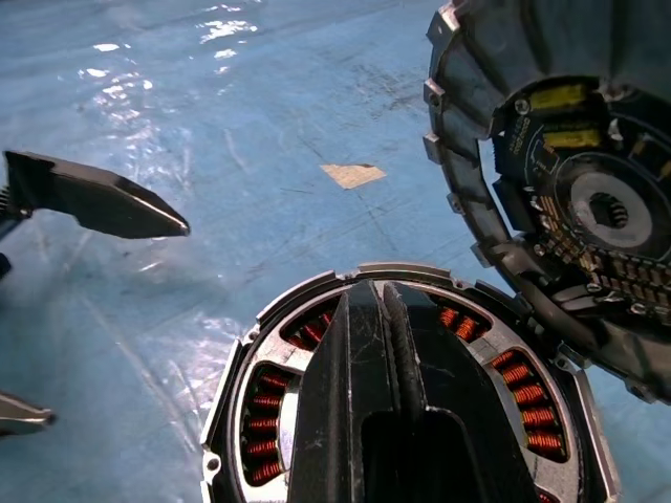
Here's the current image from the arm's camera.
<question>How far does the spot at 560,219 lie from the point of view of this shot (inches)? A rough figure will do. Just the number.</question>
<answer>3</answer>
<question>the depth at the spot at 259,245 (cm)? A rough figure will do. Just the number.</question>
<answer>19</answer>
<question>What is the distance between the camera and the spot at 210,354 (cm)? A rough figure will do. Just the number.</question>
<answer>15</answer>
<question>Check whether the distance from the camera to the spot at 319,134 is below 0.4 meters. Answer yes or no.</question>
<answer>yes</answer>
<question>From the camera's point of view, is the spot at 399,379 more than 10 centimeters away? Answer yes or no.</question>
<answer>no</answer>
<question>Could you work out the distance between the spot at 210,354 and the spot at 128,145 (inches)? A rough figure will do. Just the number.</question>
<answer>7</answer>
